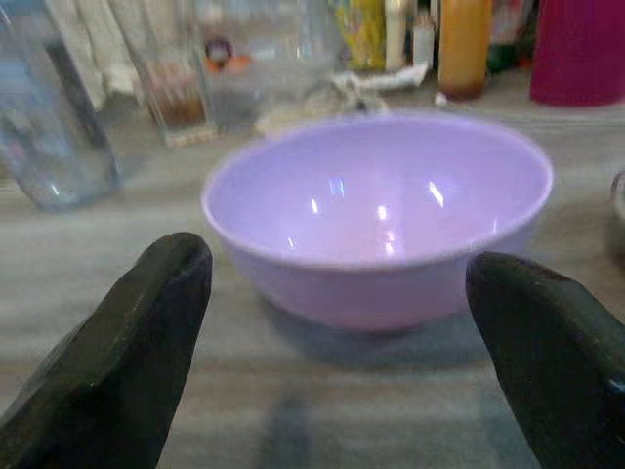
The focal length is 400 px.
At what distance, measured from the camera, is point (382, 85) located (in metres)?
0.508

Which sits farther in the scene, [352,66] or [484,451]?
[352,66]

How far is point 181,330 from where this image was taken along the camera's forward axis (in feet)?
0.260

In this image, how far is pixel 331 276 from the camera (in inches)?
4.64

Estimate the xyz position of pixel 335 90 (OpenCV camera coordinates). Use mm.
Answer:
(20, -151, 418)

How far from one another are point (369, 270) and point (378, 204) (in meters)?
0.117

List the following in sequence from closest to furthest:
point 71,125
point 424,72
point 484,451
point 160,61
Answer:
point 484,451 < point 71,125 < point 160,61 < point 424,72

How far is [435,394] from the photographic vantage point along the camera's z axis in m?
0.141

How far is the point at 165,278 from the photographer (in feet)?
0.242

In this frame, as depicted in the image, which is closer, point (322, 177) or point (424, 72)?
point (322, 177)

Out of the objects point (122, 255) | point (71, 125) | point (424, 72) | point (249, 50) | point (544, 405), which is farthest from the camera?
point (249, 50)

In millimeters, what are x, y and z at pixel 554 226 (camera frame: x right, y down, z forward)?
(128, -4, 213)

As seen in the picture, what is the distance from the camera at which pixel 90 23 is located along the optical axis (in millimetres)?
668

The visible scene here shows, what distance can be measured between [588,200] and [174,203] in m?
0.281

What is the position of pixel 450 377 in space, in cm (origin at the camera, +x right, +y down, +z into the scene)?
(4.9, 5.3, 14.5)

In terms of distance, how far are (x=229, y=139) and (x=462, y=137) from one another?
0.951 feet

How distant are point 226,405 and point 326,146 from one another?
0.477 feet

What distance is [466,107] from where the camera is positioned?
16.15 inches

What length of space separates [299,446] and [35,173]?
1.005ft

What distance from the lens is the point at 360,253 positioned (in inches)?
8.24

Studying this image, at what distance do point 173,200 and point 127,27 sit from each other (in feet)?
0.614

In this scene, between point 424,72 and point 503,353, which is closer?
point 503,353

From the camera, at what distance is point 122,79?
0.697 meters
